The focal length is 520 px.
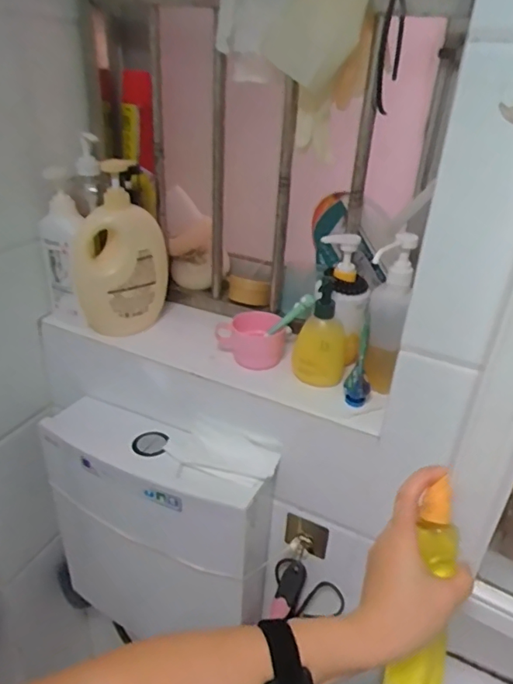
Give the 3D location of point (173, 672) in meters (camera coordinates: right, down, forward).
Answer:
(-0.055, 0.217, 0.343)

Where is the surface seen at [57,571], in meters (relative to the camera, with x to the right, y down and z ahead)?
(-0.384, 0.442, 1.000)

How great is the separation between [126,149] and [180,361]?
0.394m

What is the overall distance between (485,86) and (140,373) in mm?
580

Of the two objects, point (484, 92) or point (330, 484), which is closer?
point (484, 92)

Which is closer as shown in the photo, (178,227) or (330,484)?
(330,484)

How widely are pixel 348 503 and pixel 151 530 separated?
28.1cm

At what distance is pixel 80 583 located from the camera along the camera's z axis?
3.171 feet

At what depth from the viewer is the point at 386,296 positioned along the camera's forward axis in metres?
0.669

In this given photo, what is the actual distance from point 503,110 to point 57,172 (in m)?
0.606

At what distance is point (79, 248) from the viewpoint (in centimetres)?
74.0

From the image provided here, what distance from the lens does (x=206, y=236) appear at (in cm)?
91.6

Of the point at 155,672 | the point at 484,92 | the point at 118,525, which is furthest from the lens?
the point at 118,525

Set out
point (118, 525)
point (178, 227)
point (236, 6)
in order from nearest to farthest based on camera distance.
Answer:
point (236, 6) < point (118, 525) < point (178, 227)

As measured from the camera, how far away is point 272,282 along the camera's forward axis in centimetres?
85.7

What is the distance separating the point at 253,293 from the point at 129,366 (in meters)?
0.235

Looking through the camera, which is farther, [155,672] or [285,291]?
[285,291]

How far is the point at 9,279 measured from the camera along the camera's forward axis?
753 millimetres

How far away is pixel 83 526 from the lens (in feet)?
2.770

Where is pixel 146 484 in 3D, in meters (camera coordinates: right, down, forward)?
(-0.147, 0.189, 0.692)

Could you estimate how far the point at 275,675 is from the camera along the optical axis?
1.166 ft

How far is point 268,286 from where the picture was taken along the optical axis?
858mm

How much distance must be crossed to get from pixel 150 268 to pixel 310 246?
265mm
